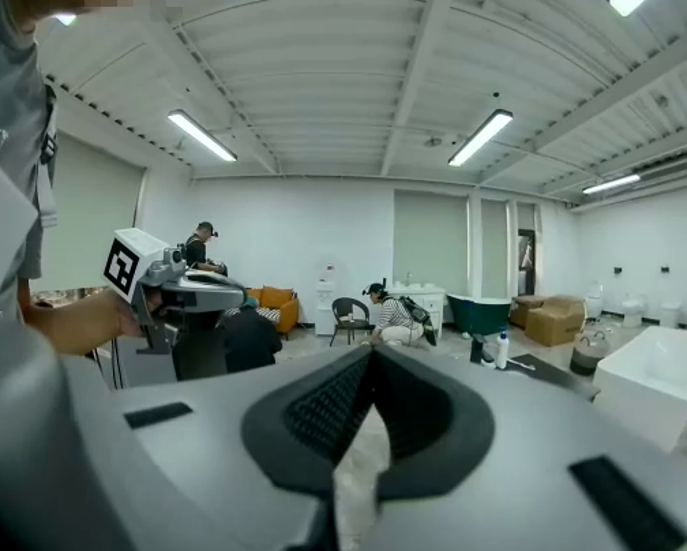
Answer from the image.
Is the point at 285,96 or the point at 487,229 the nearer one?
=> point at 285,96
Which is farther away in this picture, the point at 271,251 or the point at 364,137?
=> point at 271,251
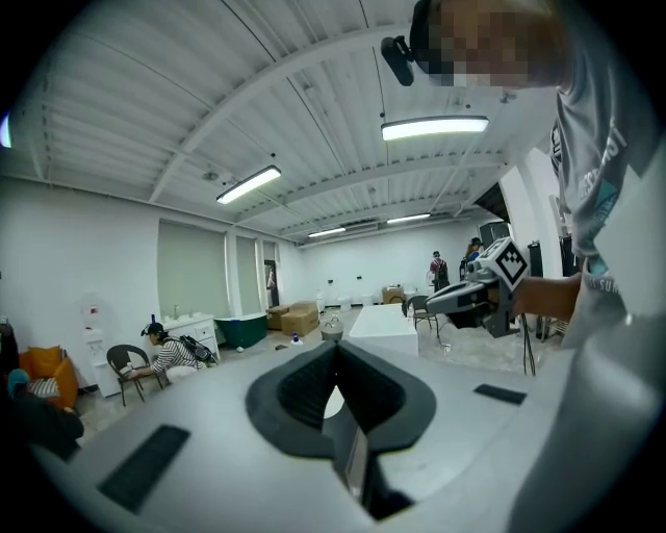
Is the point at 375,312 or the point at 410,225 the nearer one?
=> point at 375,312
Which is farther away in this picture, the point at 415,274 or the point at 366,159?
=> point at 415,274
